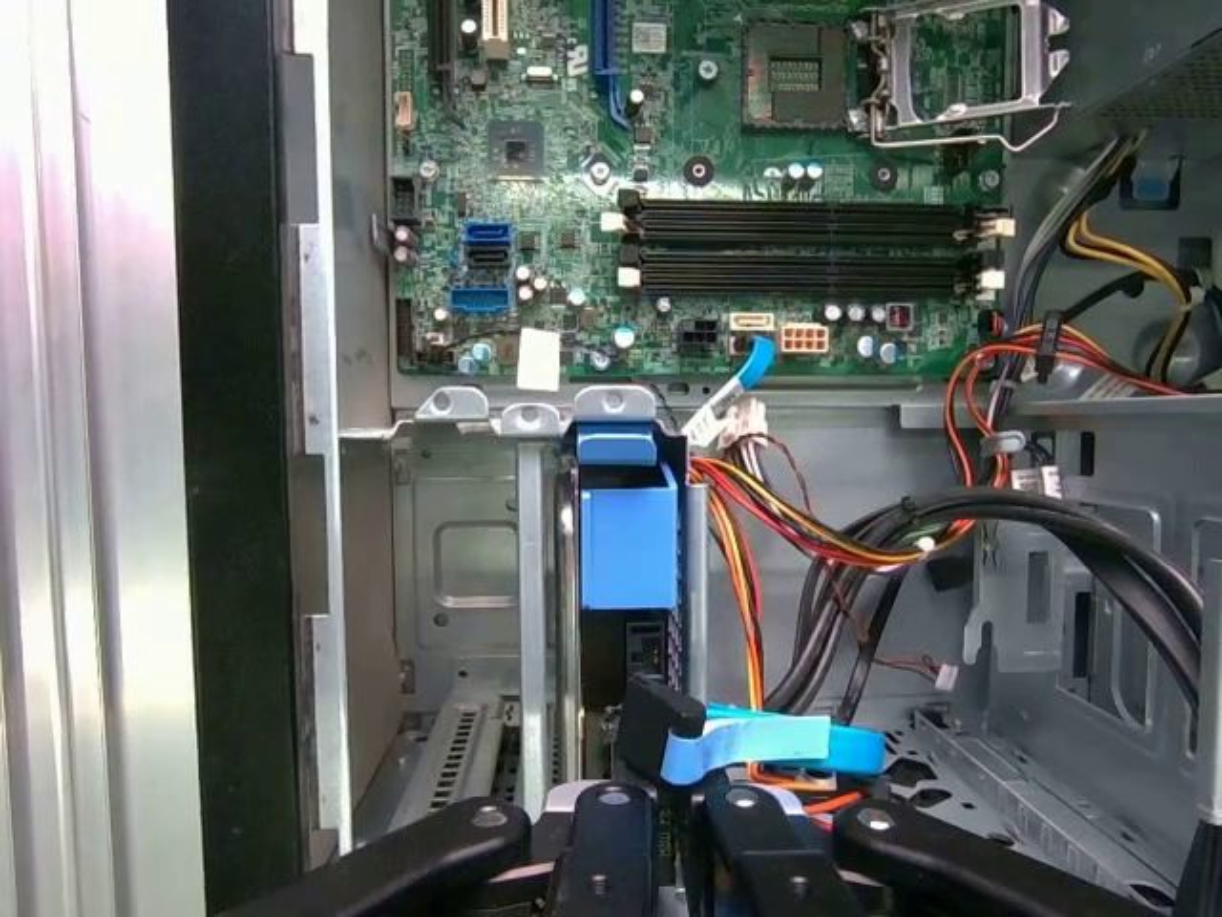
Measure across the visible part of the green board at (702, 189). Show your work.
Physical span ≈ 24.4 cm
Edge pixels: (396, 189), (999, 189)
Apparent span = 999 − 396 = 603 px
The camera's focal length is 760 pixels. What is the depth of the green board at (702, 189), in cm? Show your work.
Depth = focal length × physical span ÷ apparent span = 760 × 24.4 ÷ 603 = 30.8 cm
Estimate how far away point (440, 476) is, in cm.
31.9
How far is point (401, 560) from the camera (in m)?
0.319
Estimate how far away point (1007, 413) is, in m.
0.297
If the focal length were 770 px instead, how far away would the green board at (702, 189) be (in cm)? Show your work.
Depth = focal length × physical span ÷ apparent span = 770 × 24.4 ÷ 603 = 31.2 cm
